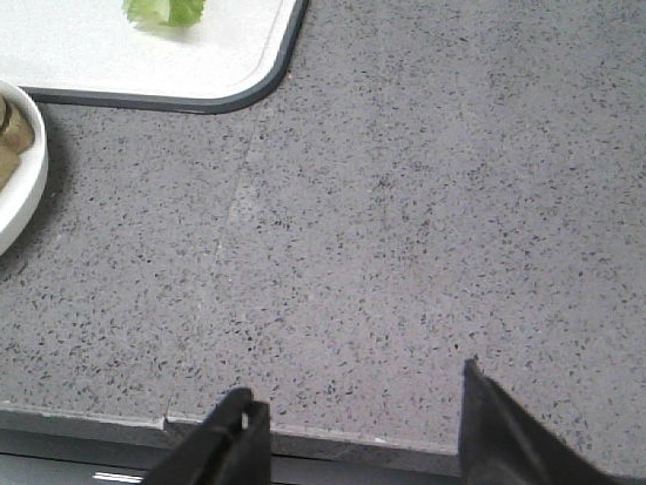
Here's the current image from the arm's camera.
Operator: To slide the white cutting board located at (78, 46) to the horizontal centre of the photo, which way should it move, left or right?
Robot: right
Operator: If you were aiming the camera, would you swing it left or right to put the white plate located at (7, 216) dead centre?
Robot: left
Operator: Assuming x increases rightward, does the white cutting board located at (78, 46) have a smaller x-coordinate than the image's centre pixel?
Robot: yes
Operator: To centre the white plate located at (7, 216), which direction would be counterproductive to pan, left or right?
Robot: right
